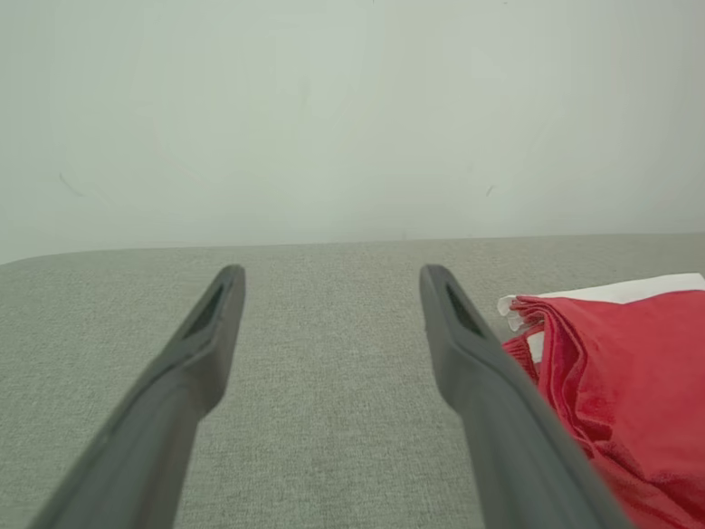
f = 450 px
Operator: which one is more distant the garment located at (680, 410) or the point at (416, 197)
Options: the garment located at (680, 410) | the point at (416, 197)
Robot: the point at (416, 197)
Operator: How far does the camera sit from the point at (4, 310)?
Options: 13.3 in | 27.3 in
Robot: 13.3 in
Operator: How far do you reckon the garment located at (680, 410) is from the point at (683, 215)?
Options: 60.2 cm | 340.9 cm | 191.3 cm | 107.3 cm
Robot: 60.2 cm
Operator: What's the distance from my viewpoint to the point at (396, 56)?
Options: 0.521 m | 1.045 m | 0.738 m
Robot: 0.521 m
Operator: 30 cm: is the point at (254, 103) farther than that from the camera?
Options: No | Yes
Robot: Yes
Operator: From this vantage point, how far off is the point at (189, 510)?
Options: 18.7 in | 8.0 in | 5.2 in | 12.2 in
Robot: 8.0 in
